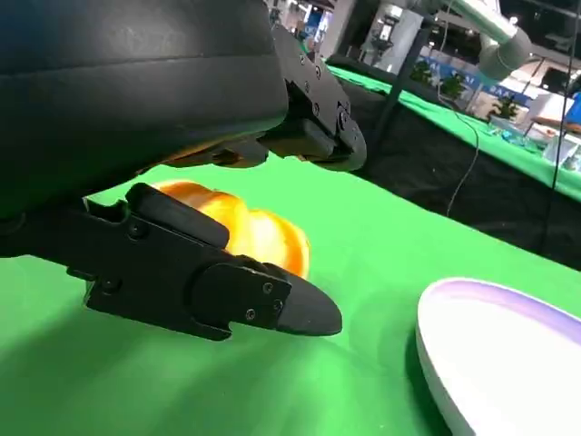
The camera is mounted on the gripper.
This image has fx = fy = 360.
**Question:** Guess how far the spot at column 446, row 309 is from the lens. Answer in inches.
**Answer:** 9.2

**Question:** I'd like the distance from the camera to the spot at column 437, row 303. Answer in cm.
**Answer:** 22.7

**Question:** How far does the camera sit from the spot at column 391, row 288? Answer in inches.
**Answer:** 10.3

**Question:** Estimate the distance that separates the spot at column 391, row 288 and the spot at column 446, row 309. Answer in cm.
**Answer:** 4.1

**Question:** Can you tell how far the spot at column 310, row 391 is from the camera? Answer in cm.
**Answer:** 15.7

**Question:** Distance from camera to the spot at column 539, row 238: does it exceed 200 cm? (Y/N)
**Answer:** N

